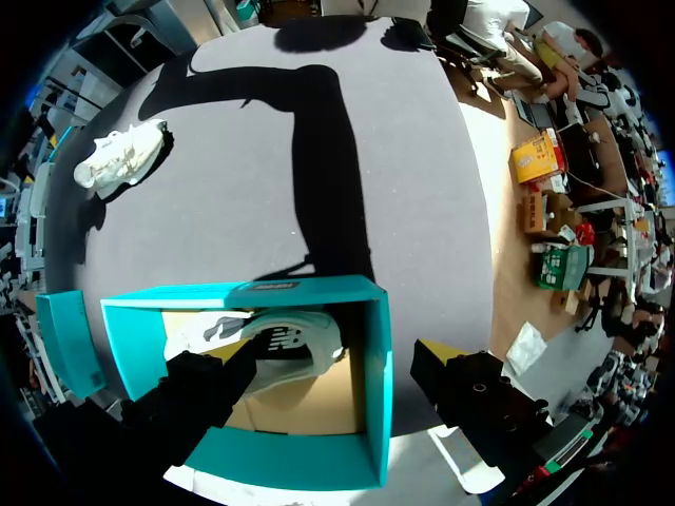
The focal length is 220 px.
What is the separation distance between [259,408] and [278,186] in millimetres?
374

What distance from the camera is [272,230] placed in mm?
314

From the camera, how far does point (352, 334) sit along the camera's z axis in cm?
31.4

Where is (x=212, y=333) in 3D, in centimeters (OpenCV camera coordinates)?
(-15.6, 9.6, 24.1)

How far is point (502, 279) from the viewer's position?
3.567 ft

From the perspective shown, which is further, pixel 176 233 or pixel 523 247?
pixel 523 247

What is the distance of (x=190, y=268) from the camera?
1.029 ft

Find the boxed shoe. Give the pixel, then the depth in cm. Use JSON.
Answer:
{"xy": [280, 342], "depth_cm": 26.9}

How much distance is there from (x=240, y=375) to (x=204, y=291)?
0.616 feet

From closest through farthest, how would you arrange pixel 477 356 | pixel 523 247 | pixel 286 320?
pixel 477 356 < pixel 286 320 < pixel 523 247

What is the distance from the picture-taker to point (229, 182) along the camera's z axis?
312 millimetres

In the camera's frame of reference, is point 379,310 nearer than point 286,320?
Yes

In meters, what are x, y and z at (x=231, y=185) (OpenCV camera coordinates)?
(-0.164, -0.116, 0.312)

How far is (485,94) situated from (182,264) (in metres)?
2.013

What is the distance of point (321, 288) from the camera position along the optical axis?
21.3 cm

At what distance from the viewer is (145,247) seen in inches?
12.28

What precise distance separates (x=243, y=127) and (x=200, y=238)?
20.2 cm

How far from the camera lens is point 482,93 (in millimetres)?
1047
